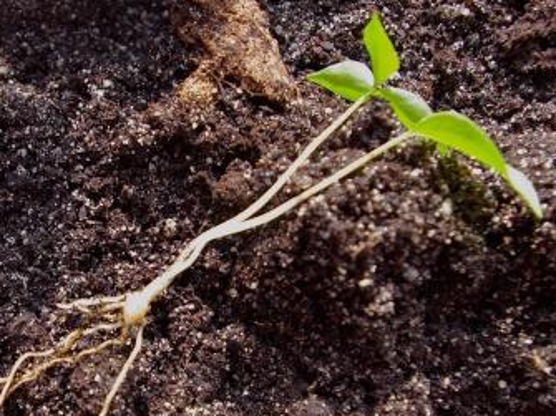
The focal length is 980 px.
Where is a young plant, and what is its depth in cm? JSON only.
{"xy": [138, 307], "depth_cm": 13.9}
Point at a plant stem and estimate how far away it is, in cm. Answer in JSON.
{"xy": [249, 222], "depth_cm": 14.0}
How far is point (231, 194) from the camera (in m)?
0.146
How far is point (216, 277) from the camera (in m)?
0.145
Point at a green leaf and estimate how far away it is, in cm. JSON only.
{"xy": [462, 138], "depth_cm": 13.3}
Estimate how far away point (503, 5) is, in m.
0.162
